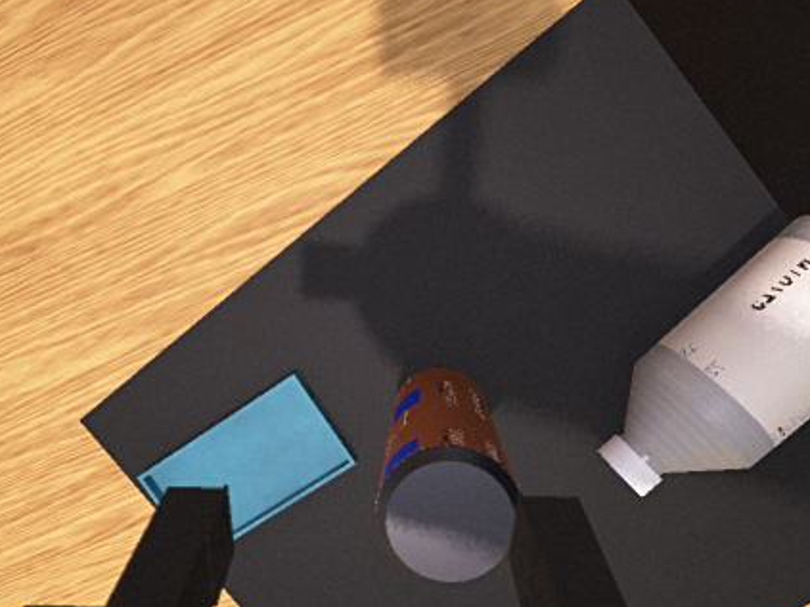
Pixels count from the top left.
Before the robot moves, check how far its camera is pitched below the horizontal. Around 84°.
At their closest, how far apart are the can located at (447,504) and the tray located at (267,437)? Around 0.030 meters.
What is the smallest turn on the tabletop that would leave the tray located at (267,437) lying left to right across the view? Around 34°.
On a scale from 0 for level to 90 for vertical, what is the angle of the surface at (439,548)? Around 0°.
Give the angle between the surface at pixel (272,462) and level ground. Around 0°.
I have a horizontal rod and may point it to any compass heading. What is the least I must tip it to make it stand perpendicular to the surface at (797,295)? Around 50°.
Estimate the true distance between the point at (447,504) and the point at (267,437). Around 0.168 meters.
